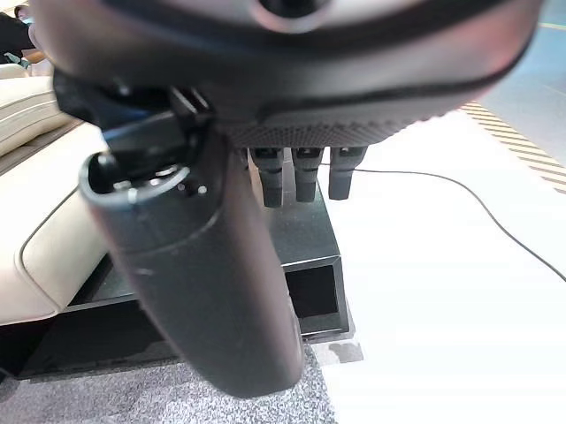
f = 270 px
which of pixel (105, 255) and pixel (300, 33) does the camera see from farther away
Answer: pixel (105, 255)
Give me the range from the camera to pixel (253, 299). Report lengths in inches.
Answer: about 2.6 inches
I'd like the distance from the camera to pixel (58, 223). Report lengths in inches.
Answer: about 15.7 inches
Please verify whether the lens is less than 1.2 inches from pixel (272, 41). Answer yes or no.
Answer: no
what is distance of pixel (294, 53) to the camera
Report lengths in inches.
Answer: about 1.8 inches
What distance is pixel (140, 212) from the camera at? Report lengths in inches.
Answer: about 1.9 inches
